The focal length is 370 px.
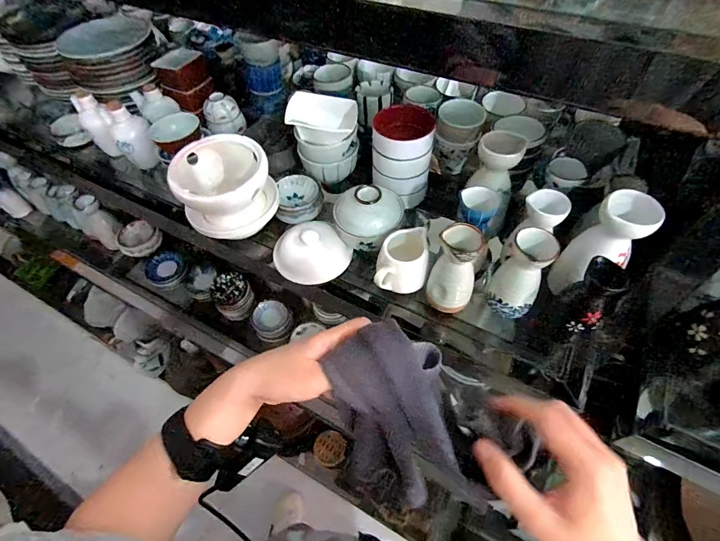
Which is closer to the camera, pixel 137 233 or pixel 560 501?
pixel 560 501

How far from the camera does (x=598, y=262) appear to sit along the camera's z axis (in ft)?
1.36

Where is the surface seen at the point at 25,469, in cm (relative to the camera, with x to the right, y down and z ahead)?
(-109.1, 64.8, 120.9)

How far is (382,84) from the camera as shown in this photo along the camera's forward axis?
67.4cm

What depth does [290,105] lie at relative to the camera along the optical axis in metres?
0.59

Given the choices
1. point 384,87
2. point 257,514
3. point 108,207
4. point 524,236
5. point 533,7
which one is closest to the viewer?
point 524,236

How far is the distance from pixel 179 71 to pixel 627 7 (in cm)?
76.8

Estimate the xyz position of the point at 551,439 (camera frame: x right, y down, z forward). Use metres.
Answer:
(0.129, 0.114, 0.249)

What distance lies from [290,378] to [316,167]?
435 millimetres

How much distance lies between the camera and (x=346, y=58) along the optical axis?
2.466 ft

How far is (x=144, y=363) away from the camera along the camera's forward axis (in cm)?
134.4

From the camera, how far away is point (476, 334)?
2.047 feet

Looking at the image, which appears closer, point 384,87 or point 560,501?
point 560,501

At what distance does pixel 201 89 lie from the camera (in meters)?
0.79

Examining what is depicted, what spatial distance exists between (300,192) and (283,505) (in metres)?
1.10

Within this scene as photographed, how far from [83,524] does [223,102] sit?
2.210ft

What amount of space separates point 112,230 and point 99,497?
0.93 metres

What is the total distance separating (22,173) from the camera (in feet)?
3.74

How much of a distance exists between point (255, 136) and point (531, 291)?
0.60 meters

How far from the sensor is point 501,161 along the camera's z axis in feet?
1.64

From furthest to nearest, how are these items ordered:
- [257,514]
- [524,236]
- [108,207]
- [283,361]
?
[257,514]
[108,207]
[524,236]
[283,361]

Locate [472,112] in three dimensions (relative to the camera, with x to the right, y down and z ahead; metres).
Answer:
(0.188, -0.263, 0.616)

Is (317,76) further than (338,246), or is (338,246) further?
(317,76)
